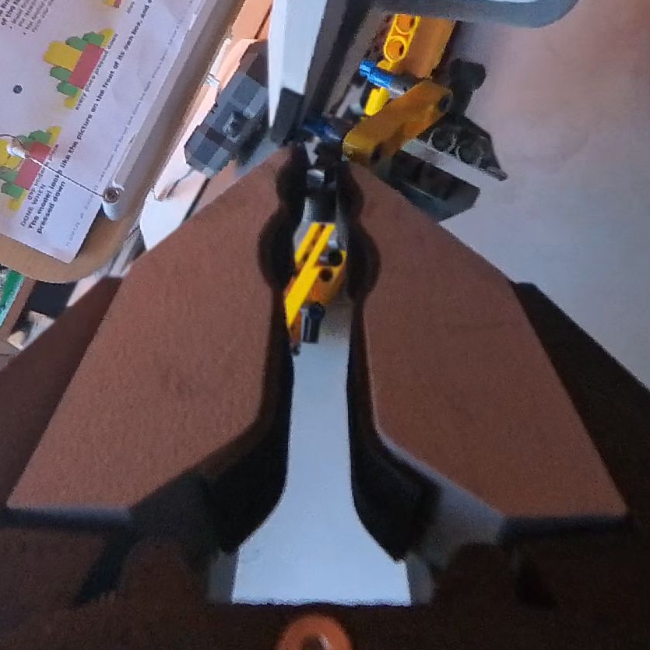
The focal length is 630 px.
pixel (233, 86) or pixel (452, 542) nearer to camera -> For pixel (233, 86) versus pixel (452, 542), closer to the camera is pixel (452, 542).
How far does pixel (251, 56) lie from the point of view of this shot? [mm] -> The range from the camera to pixel (251, 56) is 404 millimetres.
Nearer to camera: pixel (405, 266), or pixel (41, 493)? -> Between pixel (41, 493) and pixel (405, 266), the nearer to the camera turns out to be pixel (41, 493).
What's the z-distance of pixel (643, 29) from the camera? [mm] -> Measured from the camera, pixel (643, 29) is 171 millimetres away.
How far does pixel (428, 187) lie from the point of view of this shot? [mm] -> Pixel (428, 187) sits 143 millimetres from the camera.
